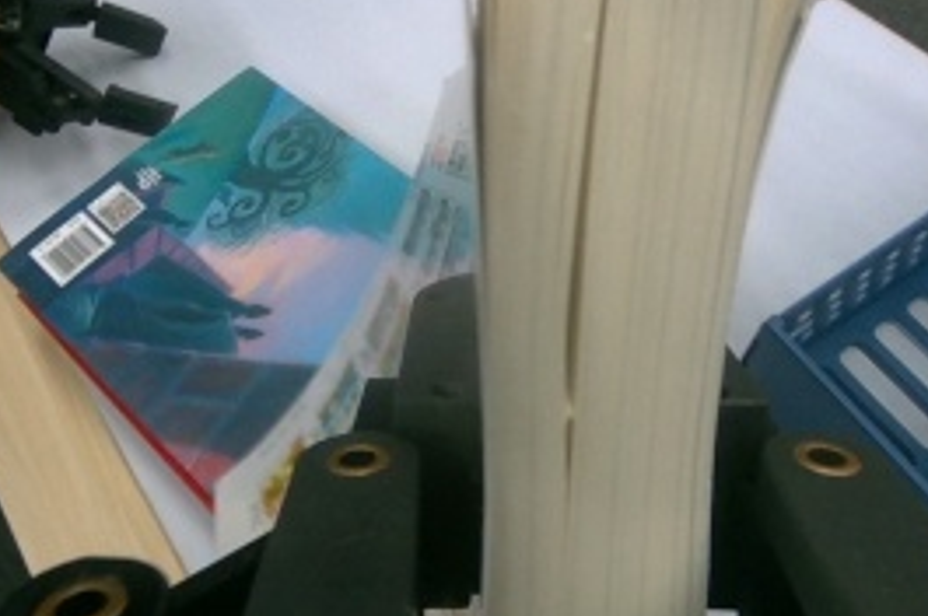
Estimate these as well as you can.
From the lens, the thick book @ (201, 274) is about 14 inches away.
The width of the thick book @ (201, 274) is 7 inches.
